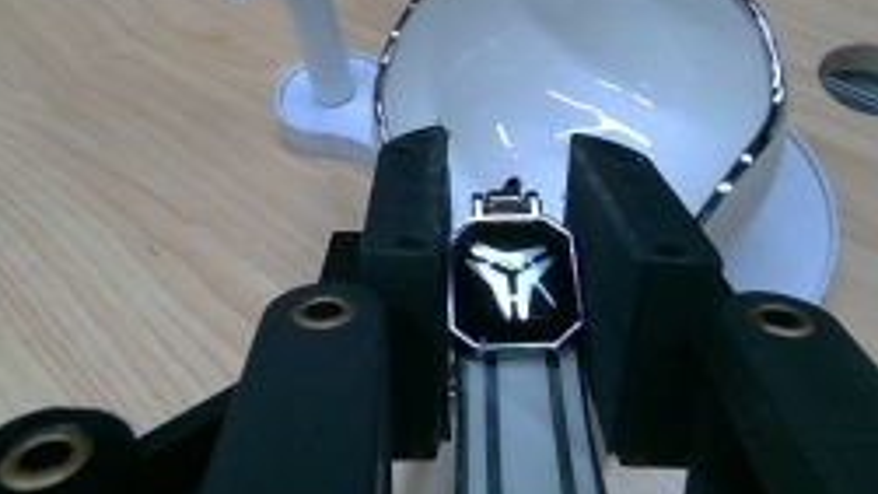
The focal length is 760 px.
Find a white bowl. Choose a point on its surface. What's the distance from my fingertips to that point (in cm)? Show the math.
Where the fingertips would meet: pixel (506, 215), depth ≈ 11.2 cm
White bowl: pixel (585, 33), depth ≈ 29.5 cm
Forward = object depth - fingertip depth = 29.5 - 11.2 = 18.3 cm
Right of the fingertips ≈ 4.5 cm
Down from the fingertips ≈ -6.0 cm
Total distance = √(forward² + right² + down²) = √(18.3² + 4.5² + (-6.0)²) = 19.8 cm
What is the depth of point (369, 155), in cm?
34.9
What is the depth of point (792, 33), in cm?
37.9
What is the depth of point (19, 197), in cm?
36.5
